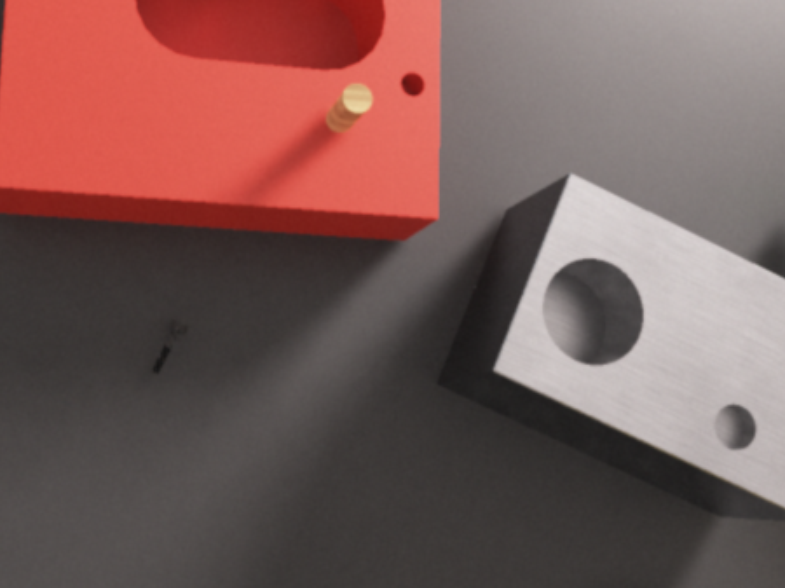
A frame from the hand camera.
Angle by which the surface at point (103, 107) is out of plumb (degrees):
90
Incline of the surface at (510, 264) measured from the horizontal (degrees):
90
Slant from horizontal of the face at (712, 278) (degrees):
0
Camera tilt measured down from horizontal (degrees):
72
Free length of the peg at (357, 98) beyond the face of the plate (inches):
1
